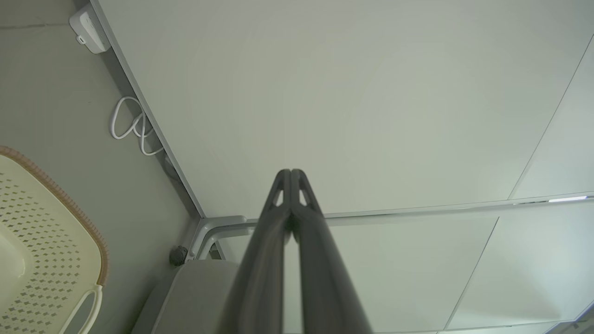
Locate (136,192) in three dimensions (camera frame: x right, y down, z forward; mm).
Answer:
(-483, 99, 672)

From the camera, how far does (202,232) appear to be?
89.1 cm

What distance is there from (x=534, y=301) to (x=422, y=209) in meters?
1.111

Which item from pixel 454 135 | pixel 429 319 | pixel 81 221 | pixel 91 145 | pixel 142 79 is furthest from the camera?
pixel 429 319

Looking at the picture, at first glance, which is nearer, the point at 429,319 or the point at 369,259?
the point at 369,259

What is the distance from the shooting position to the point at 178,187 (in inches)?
34.85

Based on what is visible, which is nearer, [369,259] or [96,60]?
[96,60]

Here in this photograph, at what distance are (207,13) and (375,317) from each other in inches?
65.31

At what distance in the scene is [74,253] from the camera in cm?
38.2

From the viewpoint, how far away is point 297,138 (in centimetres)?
70.0

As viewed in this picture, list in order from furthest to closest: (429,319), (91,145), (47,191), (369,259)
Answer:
(429,319)
(369,259)
(91,145)
(47,191)

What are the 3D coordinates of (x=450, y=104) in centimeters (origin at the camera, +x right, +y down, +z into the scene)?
(42.6, -15.6, 62.1)

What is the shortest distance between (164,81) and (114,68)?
0.172 meters

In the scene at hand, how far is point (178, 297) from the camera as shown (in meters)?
0.580

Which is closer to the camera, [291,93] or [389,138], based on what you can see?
[291,93]

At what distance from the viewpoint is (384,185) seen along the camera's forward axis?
0.799 meters

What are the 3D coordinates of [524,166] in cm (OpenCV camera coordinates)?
(76.4, 2.1, 73.0)

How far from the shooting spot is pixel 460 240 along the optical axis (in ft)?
3.053

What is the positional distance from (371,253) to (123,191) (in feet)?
3.170

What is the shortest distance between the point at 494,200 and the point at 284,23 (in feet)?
3.125

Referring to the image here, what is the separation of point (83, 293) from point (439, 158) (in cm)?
92.5

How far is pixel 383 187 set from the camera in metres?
0.804

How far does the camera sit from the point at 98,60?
0.576m
